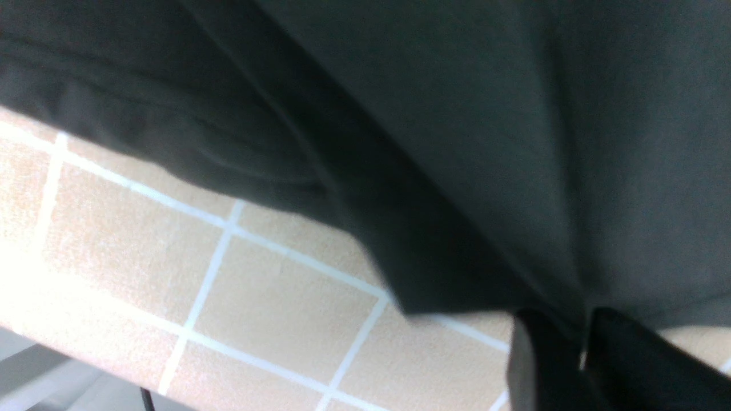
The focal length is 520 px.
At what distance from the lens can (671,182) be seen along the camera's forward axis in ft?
0.420

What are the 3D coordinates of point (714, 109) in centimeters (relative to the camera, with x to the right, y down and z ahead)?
(7.8, -2.4, 12.0)

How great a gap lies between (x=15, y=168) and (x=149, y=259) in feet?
0.137

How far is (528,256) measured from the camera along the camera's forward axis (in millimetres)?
136

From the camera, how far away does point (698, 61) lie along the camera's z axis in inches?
4.58

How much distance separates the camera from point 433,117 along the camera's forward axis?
0.129 m

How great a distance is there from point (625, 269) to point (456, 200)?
4.8cm

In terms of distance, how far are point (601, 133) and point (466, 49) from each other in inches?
1.53

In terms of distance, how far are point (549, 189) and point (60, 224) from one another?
13.4 cm

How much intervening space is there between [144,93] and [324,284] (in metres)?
0.068

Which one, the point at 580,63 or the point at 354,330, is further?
the point at 354,330

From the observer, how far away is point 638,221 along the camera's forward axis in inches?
5.22

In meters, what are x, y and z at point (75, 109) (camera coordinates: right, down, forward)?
(-0.074, -0.026, 0.129)

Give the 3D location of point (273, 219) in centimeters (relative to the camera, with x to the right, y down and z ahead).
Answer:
(-2.8, 0.1, 14.0)

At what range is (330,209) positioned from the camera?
0.448 ft

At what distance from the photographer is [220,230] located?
143mm

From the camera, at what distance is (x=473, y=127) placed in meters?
0.129

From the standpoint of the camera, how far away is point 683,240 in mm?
133

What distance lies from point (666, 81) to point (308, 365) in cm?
12.3

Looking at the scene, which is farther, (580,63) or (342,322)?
(342,322)
